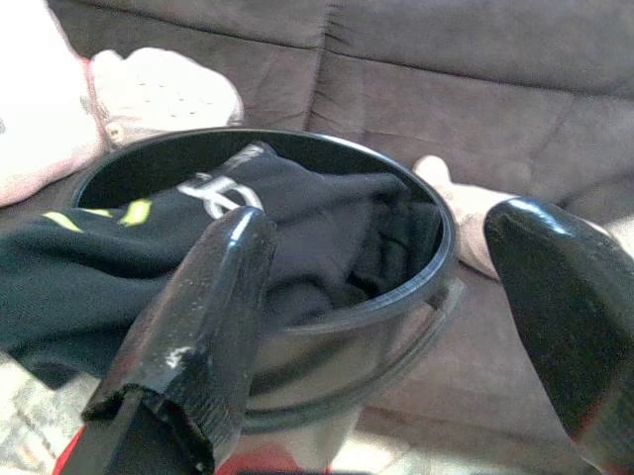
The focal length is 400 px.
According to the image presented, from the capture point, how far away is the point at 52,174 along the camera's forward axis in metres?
0.751

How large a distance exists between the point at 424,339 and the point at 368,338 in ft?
0.187

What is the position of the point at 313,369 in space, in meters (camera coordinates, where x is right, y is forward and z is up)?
(-0.002, 0.196, -0.069)

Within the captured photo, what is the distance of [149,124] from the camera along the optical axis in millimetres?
816

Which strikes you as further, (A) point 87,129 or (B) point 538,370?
(A) point 87,129

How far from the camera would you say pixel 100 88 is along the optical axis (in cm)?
82.3

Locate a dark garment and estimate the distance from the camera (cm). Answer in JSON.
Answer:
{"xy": [297, 212], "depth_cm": 23.9}

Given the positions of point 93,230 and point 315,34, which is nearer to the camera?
point 93,230

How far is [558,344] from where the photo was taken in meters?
0.074

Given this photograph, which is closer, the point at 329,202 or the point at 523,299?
the point at 523,299

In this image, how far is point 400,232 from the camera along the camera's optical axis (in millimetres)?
336

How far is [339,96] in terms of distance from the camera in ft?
3.238

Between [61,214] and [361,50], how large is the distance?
3.057ft

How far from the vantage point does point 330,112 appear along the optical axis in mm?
994

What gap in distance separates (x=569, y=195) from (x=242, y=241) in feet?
3.600

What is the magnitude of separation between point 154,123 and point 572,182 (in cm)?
97.2

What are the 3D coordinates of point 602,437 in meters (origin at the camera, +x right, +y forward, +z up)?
(0.045, 0.063, -0.033)

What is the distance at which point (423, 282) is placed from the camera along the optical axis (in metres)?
0.218
